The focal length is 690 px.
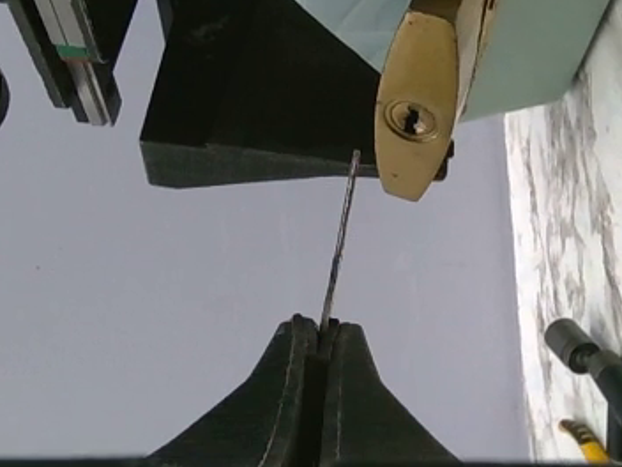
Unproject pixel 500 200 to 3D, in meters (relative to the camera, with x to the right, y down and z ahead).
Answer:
(0.202, -0.034, 0.724)

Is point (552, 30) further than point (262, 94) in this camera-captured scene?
Yes

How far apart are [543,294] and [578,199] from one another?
142 mm

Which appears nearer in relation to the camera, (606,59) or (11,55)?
(606,59)

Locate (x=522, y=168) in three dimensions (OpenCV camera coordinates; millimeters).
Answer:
(201, -61, 650)

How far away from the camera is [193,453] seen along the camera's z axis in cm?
7.8

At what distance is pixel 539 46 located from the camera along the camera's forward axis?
17.23 inches

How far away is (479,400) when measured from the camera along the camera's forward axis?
0.744m

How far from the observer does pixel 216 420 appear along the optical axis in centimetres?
9.1

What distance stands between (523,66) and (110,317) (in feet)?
1.588

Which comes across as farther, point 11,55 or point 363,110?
point 11,55

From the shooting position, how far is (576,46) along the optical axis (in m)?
0.446

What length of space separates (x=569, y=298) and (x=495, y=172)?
0.205 metres

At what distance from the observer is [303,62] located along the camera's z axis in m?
0.188

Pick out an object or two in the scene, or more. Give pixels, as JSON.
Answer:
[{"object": "thin silver toothed key", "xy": [341, 241]}]

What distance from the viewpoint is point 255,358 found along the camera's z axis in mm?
737

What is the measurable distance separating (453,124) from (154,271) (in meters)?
0.618

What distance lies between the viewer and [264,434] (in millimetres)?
85
